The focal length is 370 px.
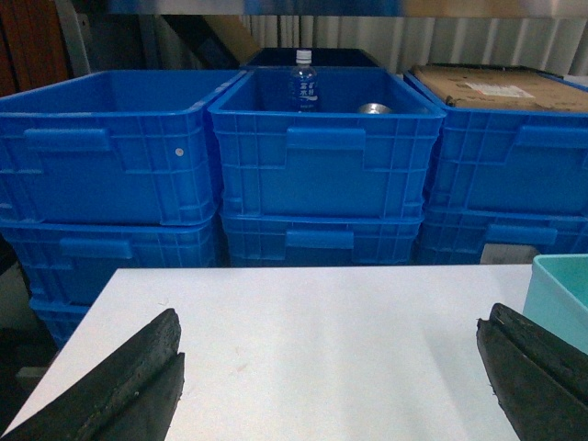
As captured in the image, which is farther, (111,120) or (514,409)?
(111,120)

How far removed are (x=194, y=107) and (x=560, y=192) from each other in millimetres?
547

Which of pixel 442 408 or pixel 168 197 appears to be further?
pixel 168 197

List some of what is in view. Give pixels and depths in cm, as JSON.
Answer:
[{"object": "white tabletop", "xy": [312, 322], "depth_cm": 45.2}]

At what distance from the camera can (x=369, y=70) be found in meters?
0.838

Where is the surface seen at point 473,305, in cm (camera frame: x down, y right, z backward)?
(9.7, 21.9, -47.6)

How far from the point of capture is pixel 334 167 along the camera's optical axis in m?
0.519

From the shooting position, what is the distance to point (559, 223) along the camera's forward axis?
1.912 ft

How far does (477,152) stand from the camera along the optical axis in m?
0.543

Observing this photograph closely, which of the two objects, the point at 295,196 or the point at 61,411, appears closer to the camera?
the point at 61,411

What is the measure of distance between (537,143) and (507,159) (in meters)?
0.042

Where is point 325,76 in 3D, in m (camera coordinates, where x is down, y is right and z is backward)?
(-0.347, 0.052, -0.840)

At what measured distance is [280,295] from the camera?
49.0 cm

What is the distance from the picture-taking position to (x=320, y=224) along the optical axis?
0.564 meters

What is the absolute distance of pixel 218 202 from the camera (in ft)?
1.871

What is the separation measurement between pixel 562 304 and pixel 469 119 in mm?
284

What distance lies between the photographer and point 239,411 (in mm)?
349

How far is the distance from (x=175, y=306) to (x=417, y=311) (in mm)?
304
